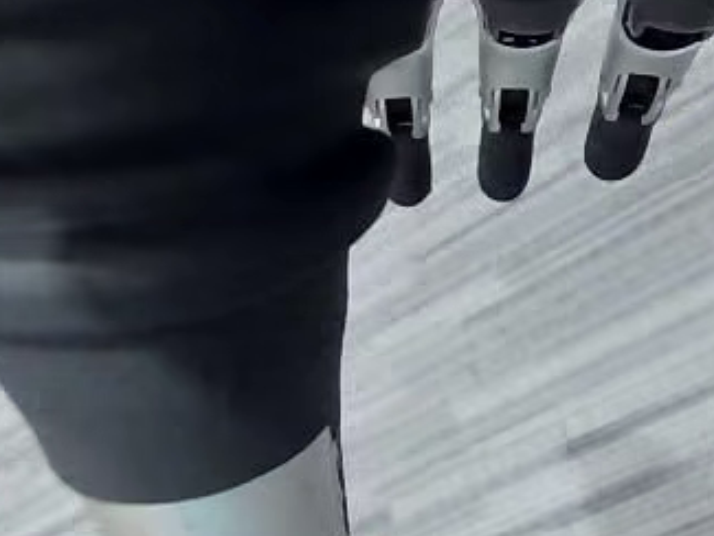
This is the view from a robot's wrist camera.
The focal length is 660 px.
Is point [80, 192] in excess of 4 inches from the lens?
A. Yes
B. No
B.
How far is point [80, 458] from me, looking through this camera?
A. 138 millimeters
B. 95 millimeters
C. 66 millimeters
C.
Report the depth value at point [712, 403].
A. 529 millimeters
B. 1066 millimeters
A.
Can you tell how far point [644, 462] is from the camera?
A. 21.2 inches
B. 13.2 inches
A.
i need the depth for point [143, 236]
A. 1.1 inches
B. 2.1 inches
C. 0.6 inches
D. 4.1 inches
B.
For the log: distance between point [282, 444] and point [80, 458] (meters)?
0.020 meters
